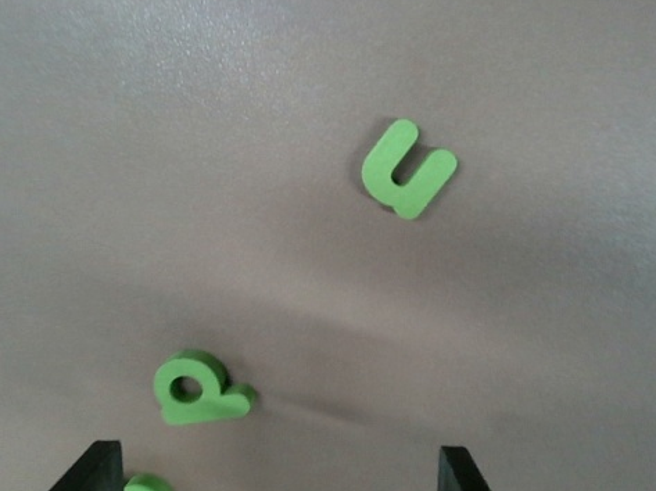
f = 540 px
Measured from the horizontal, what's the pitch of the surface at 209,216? 0 degrees
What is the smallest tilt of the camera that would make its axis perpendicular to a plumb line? 78 degrees
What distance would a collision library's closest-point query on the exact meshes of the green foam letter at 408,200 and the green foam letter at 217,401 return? 8 cm
